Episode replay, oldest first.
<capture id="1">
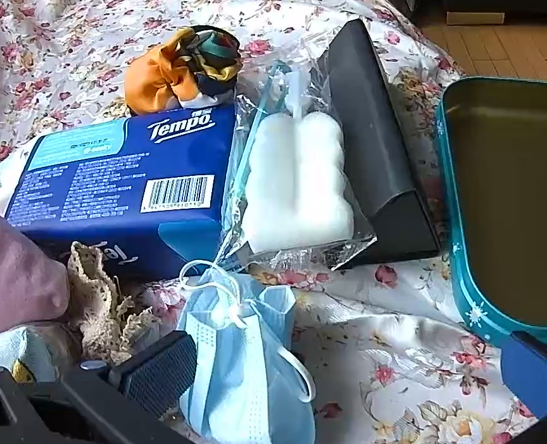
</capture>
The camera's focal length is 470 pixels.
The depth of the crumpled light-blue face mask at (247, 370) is 0.189 metres.
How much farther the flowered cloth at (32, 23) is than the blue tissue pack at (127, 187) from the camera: 0.279 metres.
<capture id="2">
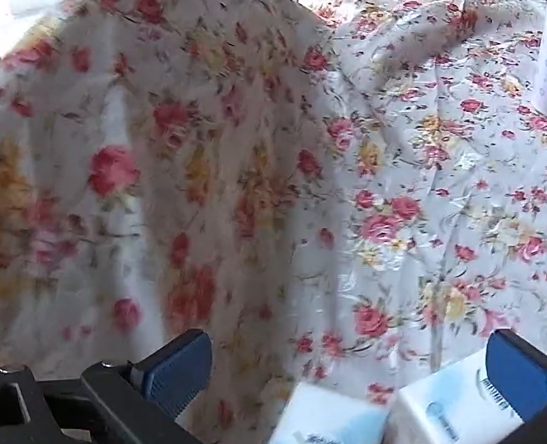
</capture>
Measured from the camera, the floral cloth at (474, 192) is 0.337 metres away.
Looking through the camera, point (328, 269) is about 0.308 metres away.
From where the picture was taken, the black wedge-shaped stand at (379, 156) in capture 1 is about 0.225 metres away.
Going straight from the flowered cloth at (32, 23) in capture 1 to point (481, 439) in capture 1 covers 0.647 metres.
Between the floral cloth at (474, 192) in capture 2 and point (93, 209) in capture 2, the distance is 0.274 metres.
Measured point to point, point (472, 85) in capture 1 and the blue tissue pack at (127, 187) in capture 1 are 0.240 metres apart.
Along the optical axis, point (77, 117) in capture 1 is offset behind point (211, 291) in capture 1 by 0.186 metres.
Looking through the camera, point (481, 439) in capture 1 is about 0.191 metres away.
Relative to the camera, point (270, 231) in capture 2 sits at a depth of 0.312 metres.
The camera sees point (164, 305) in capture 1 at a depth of 0.256 metres.
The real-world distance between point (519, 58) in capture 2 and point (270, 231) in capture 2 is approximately 0.384 metres.
